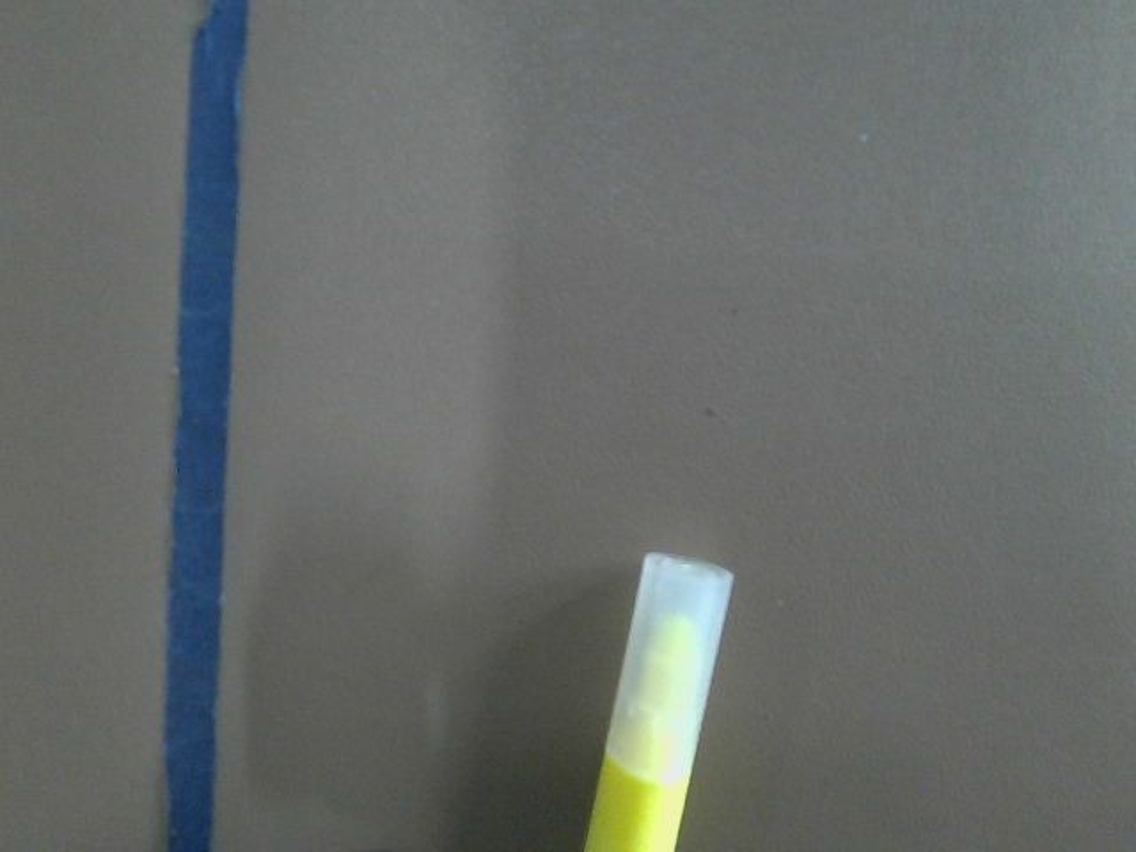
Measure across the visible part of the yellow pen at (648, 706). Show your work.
True size: about 1.5 cm
Edges: (616, 700), (701, 718)
Size in the image = sqrt((701 - 616)^2 + (718 - 700)^2) = 87 px
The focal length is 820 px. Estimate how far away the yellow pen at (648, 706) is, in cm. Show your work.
Depth = focal length * true size / size in the image = 820 * 1.5 / 87 = 14.1 cm
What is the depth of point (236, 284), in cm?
15.2
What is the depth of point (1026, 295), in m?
0.149
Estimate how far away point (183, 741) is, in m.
0.156
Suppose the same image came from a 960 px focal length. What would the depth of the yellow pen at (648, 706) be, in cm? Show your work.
Depth = focal length * true size / size in the image = 960 * 1.5 / 87 = 16.6 cm
